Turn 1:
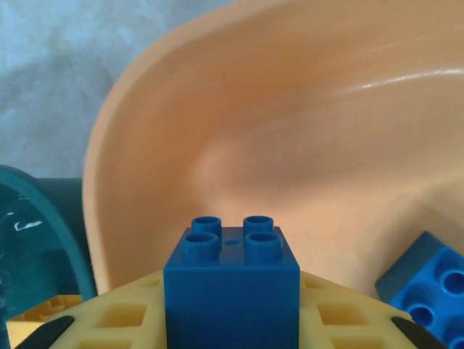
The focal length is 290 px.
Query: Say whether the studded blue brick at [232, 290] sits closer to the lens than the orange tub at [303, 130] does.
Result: yes
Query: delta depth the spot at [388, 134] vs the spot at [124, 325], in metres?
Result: 0.049 m
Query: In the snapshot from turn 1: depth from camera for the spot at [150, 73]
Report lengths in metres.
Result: 0.079 m
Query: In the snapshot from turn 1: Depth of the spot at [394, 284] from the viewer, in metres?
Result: 0.108 m
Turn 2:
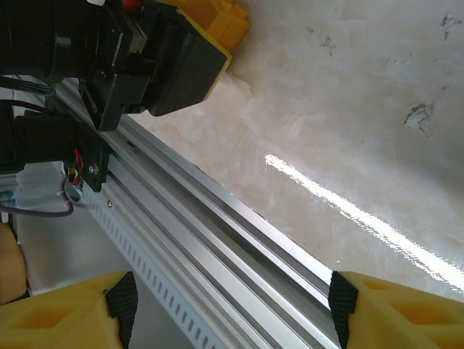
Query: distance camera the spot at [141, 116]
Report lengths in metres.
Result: 0.298 m
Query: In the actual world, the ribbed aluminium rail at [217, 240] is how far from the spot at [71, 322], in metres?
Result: 0.192 m
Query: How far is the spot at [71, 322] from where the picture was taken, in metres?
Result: 0.061 m
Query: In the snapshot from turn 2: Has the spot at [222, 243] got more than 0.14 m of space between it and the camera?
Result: yes
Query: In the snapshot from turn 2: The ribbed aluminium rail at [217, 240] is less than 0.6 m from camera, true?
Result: yes
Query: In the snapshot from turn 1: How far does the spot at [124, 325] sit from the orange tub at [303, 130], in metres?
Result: 0.098 m
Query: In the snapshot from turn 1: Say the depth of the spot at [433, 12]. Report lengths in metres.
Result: 0.075 m
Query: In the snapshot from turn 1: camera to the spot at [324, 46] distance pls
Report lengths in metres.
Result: 0.088 m
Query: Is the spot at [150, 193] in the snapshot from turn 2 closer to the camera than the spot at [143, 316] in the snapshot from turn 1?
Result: no
